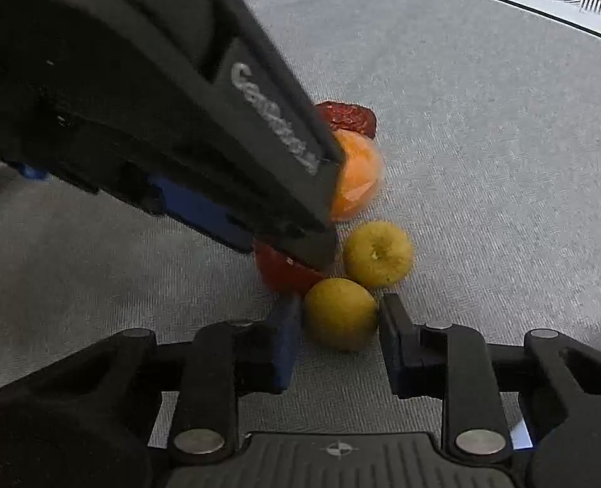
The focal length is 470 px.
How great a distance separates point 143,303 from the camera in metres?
0.203

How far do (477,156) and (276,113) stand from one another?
0.550 feet

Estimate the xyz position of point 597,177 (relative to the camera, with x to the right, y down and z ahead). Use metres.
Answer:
(0.146, -0.030, 0.202)

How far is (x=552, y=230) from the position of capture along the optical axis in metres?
0.192

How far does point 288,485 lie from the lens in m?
0.051

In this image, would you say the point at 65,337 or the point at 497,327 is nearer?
the point at 497,327

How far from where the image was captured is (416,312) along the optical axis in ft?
0.608

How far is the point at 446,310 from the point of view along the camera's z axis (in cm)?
18.3

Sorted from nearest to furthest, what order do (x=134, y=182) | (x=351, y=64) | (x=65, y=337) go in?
(x=134, y=182) → (x=65, y=337) → (x=351, y=64)

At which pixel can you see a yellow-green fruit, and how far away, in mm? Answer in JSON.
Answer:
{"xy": [340, 313], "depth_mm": 143}

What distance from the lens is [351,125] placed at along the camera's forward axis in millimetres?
220

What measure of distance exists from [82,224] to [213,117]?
0.638ft

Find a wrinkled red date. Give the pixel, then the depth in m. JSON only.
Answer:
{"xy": [348, 118], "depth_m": 0.221}

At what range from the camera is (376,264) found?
0.179m

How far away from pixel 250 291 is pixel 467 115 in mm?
143

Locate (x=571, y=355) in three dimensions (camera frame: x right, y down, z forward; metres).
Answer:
(0.053, 0.024, 0.082)

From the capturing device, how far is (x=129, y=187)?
6.10 inches

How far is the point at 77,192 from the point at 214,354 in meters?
0.191

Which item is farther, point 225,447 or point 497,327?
point 497,327
